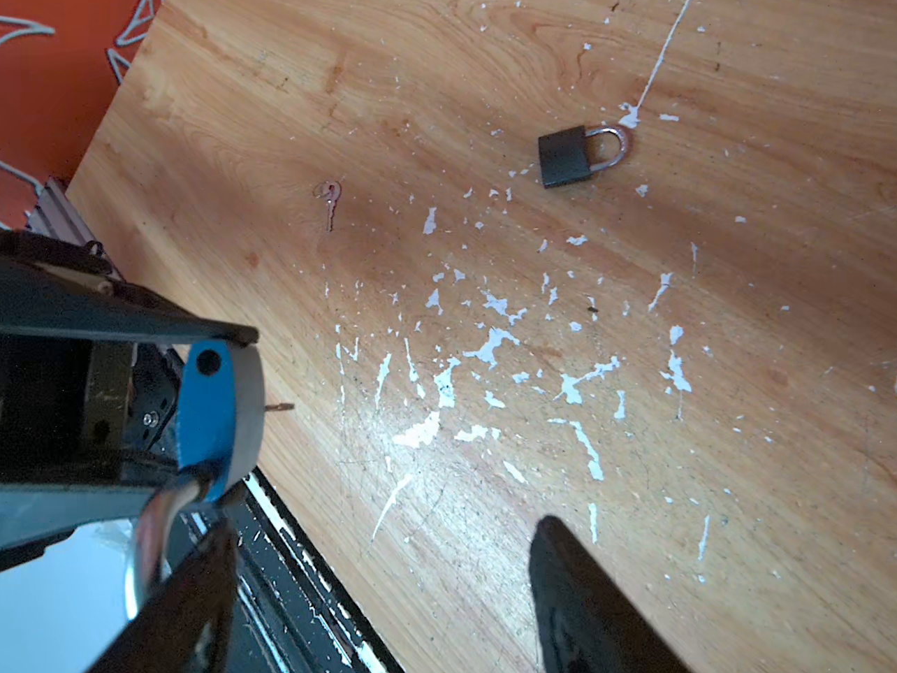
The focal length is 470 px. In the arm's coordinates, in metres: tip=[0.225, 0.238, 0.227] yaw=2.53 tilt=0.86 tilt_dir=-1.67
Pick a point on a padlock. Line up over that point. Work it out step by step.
Padlock: at (566, 167)
Going straight down, the gripper lands at: (563, 449)
Gap right in the image ≈ 0.020 m
Gap up in the image ≈ 0.157 m
Image right, in the arm's axes = (cos(yaw), sin(yaw)) = (cos(2.53), sin(2.53)) = (-0.819, 0.574)
Image up, in the arm's axes = (-sin(yaw), cos(yaw)) = (-0.574, -0.819)
Move = gap right * image right + gap up * image up = 0.020 * (-0.819, 0.574) + 0.157 * (-0.574, -0.819) = (-0.106, -0.117) m
Target = tip + move = (0.225, 0.238) + (-0.106, -0.117) = (0.119, 0.121) m
Length of the move = sqrt((-0.106)^2 + (-0.117)^2) = 0.158 m
Lined up before moving (within 0.02 m)? 0.158 >= 0.02, so no
